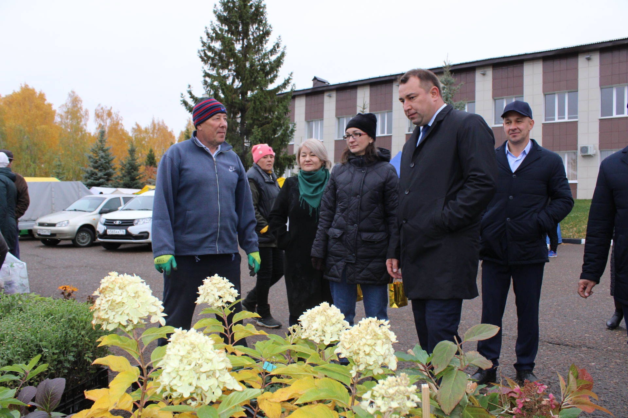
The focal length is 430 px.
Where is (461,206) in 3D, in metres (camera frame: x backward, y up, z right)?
(-2.31, 0.01, 0.80)

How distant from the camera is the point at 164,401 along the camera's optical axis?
146cm

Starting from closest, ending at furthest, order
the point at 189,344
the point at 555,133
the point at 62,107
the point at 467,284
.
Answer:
1. the point at 189,344
2. the point at 467,284
3. the point at 555,133
4. the point at 62,107

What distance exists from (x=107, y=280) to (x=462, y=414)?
1329mm

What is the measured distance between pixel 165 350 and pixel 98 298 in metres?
0.34

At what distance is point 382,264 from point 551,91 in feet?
75.2

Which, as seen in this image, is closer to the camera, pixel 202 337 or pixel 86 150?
pixel 202 337

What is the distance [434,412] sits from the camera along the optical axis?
1371 mm

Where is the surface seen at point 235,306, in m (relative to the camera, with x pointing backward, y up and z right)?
(-2.88, -0.66, -0.53)

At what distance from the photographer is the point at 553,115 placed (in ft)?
73.2

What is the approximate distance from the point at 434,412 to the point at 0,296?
3.54m

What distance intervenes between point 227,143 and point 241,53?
21947 mm

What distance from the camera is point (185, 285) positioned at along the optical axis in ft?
9.82

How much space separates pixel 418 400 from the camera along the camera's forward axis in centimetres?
102

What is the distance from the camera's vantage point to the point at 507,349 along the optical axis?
4156 millimetres

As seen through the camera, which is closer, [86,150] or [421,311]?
[421,311]

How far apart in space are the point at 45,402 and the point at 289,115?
1131 inches

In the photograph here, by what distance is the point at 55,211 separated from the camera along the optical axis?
17328mm

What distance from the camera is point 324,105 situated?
28.8m

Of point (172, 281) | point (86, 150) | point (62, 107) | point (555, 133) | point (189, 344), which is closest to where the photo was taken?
point (189, 344)

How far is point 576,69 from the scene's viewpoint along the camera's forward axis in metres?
21.2

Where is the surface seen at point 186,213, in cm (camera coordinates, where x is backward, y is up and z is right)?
(-302, -3, -90)

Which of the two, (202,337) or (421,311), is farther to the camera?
(421,311)
